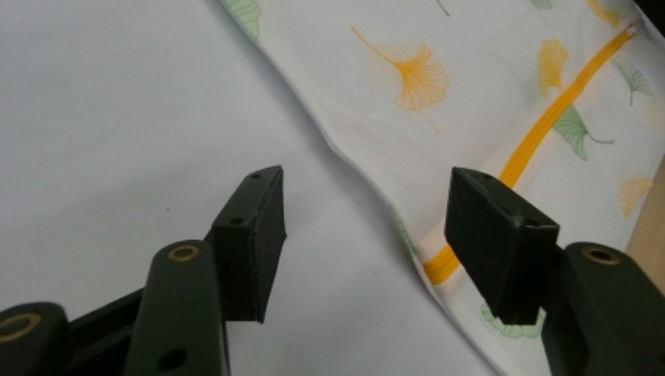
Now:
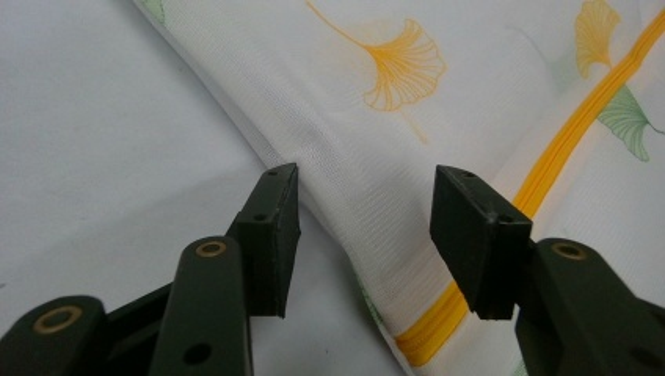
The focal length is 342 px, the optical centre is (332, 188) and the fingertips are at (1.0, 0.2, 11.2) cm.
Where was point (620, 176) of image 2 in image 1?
[568, 170]
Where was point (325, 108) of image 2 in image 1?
[366, 107]
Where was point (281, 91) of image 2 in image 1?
[336, 93]
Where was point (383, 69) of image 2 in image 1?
[407, 80]
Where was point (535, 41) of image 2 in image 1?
[511, 66]
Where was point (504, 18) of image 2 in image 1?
[489, 48]
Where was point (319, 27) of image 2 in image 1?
[359, 47]
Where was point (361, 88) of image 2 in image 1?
[392, 93]
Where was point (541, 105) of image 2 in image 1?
[514, 114]
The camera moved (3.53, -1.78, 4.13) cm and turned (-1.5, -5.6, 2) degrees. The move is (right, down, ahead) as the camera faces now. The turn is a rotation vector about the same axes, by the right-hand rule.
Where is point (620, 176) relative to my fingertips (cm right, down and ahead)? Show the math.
Same point in image 1: (568, 170)
Lens distortion: small
With the camera's turn undone = (568, 170) rotated by (1.5, 5.6, -2) degrees = (621, 150)
Shift in y = 150 - 176 = -26 px
Pixels from centre = 150 - 188 = -38 px
Depth = (focal length * move down - pixels from centre * move ahead) / shift = (342 * (-1.78) - (-38) * 4.13) / (-26) = (-608.76 - (-156.94)) / (-26) = -451.82 / (-26) = 17.4 cm
Right of the camera = (x - centre x) * depth / focal length = (620 - 332) * 17.4 / 342 = 14.7 cm
Down from the camera = (y - centre y) * depth / focal length = (176 - 188) * 17.4 / 342 = -0.6 cm
From the fingertips = (right, down, depth) - fingertips = (14.7, -0.6, 17.4) - (1.0, 0.2, 11.2) = (13.7, -0.8, 6.2) cm
Between the fingers? no
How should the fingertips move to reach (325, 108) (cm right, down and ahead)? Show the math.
Same point in image 1: (366, 107)
Lens distortion: small
With the camera's turn undone = (366, 107) rotated by (1.5, 5.6, -2) degrees = (397, 94)
Shift in x = 397 - 325 = 72 px
Pixels from centre = 397 - 332 = 65 px
Depth = (focal length * move right - pixels from centre * move ahead) / shift = (342 * 3.53 - 65 * 4.13) / 72 = (1207.26 - 268.45) / 72 = 938.81 / 72 = 13.0 cm
Right of the camera = (x - centre x) * depth / focal length = (325 - 332) * 13.0 / 342 = -0.3 cm
Down from the camera = (y - centre y) * depth / focal length = (108 - 188) * 13.0 / 342 = -3.0 cm
From the fingertips = (right, down, depth) - fingertips = (-0.3, -3.0, 13.0) - (1.0, 0.2, 11.2) = (-1.3, -3.2, 1.8) cm
Between the fingers? no
